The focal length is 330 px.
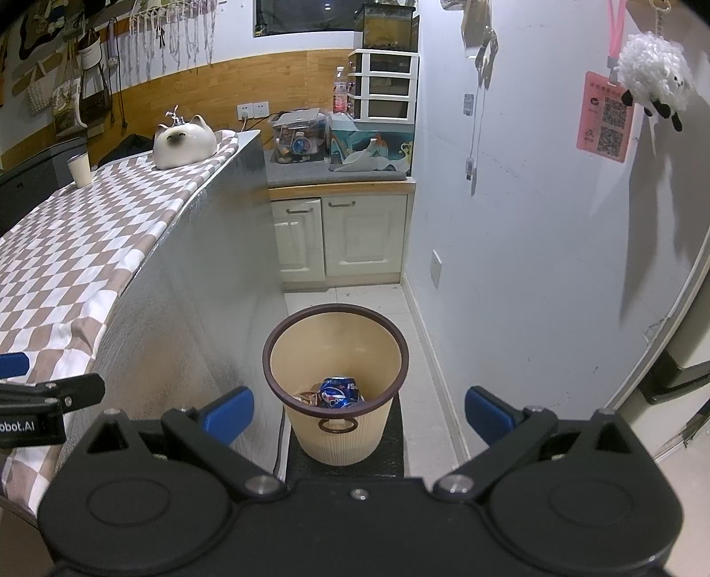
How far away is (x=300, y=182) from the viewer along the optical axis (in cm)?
119.1

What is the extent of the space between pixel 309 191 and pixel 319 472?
3.238ft

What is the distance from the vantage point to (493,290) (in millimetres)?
706

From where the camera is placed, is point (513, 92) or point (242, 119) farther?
point (242, 119)

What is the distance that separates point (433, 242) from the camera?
1102 mm

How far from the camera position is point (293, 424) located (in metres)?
0.56

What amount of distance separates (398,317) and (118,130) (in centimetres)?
190.6

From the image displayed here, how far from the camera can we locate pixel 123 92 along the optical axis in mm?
1195

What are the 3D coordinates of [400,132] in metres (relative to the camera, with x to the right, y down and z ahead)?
(0.142, -0.673, 1.149)

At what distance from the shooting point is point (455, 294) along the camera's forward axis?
0.93 m

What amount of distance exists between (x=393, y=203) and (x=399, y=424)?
896 millimetres

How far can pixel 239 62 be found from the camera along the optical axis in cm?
127.7

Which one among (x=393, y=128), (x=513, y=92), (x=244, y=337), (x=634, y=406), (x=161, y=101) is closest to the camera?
(x=634, y=406)

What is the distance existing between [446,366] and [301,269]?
759mm

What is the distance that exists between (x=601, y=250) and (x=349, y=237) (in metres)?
1.11

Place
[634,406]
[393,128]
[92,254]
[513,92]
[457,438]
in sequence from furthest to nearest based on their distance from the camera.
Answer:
[393,128], [457,438], [513,92], [92,254], [634,406]

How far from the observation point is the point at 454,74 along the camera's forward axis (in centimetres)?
72.4

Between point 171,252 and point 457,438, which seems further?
point 457,438

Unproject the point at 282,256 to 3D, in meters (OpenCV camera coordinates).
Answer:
(-0.348, -0.215, 1.376)

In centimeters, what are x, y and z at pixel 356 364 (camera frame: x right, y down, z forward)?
(-1.5, 12.4, 71.0)

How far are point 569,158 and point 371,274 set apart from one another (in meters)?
1.16

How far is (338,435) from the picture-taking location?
0.53m
